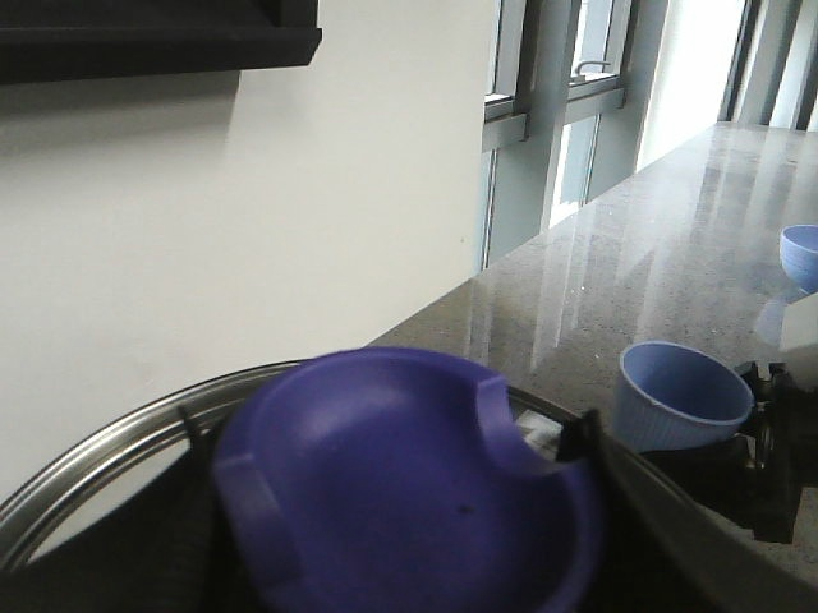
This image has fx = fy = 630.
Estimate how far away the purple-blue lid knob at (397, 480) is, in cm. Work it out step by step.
Real span ≈ 5.4 cm
Opposite edges: (214, 480), (592, 480)
Span in pixels = 592 - 214 = 378 px
Distance from the camera = focal length * real span / span in pixels = 630 * 5.4 / 378 = 9.0 cm
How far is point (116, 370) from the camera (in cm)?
43.1
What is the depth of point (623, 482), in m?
0.093
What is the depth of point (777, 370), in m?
0.438
